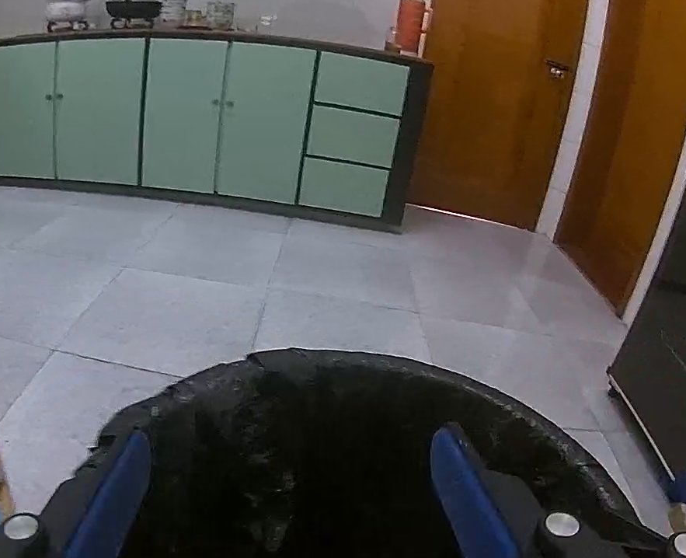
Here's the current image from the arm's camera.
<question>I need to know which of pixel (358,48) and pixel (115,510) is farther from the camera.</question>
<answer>Pixel (358,48) is the more distant one.</answer>
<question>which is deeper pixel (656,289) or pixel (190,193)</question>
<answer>Pixel (190,193) is further.</answer>
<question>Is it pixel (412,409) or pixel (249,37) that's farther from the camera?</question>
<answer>Pixel (249,37), by depth.</answer>
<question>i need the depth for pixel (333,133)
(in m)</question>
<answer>Estimated at 1.85 meters.</answer>
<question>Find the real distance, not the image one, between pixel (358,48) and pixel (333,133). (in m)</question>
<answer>My estimate is 0.36 meters.</answer>
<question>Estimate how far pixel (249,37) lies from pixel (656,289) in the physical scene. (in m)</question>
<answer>1.64 meters or so.</answer>
